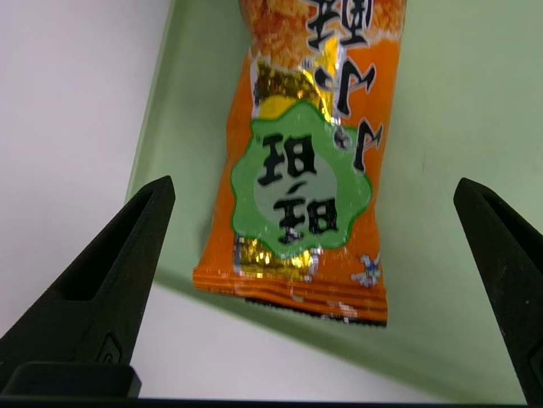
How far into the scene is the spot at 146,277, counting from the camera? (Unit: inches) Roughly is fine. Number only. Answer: 4
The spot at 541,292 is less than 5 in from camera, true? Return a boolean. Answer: true
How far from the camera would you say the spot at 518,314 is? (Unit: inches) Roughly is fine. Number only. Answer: 3
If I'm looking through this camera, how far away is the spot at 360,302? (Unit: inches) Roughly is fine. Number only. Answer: 8
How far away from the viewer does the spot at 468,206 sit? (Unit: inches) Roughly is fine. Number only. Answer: 4
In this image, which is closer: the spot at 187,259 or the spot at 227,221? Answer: spot at 227,221
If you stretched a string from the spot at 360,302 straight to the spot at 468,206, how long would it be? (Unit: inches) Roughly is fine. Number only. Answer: 4
